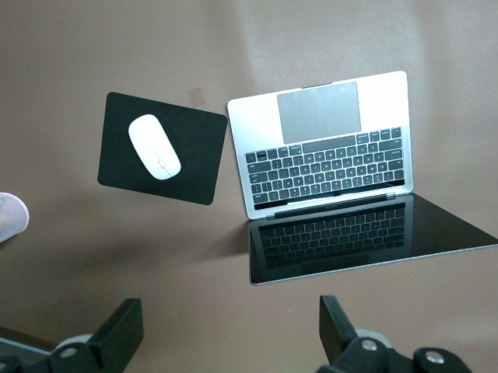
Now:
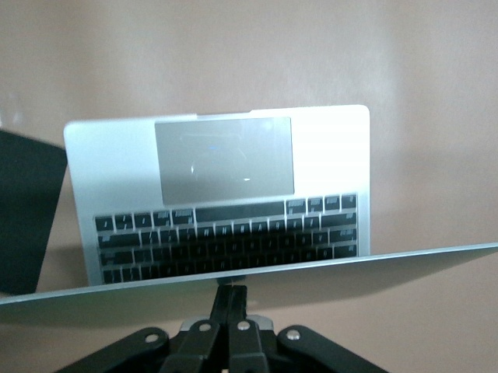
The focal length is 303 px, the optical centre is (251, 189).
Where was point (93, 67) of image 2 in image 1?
[239, 66]
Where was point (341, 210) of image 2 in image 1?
[391, 138]
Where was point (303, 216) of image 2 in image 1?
[367, 143]
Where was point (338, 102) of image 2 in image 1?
[385, 69]
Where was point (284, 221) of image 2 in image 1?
[355, 147]
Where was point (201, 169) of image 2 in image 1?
[304, 120]
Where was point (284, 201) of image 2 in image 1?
[355, 135]
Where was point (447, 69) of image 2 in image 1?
[459, 38]
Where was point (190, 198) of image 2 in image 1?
[299, 138]
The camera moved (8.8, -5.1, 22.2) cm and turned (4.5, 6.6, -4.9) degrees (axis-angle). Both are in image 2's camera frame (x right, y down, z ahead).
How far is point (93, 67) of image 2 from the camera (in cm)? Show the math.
Same point in image 1: (239, 66)
Lens distortion: small
Corrected for the turn = (239, 66) rotated by (-4.5, -6.6, 4.9) degrees = (214, 90)
Disparity in x = 214 - 93 = 121 px
Pixels from centre = 214 - 251 = -37 px
Depth = (focal length * move right - pixels from centre * move ahead) / disparity = (303 * 8.8 - (-37) * 22.2) / 121 = (2666.4 - (-821.4)) / 121 = 3487.8 / 121 = 28.8 cm
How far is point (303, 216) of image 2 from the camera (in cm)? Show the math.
Same point in image 1: (367, 143)
Lens distortion: small
Corrected for the turn = (367, 143) rotated by (-4.5, -6.6, 4.9) degrees = (330, 176)
Disparity in y = 176 - 216 = -40 px
Pixels from centre = 176 - 189 = -13 px
Depth = (focal length * move down - pixels from centre * move ahead) / disparity = (303 * (-5.1) - (-13) * 22.2) / (-40) = (-1545.3 - (-288.6)) / (-40) = -1256.7 / (-40) = 31.4 cm
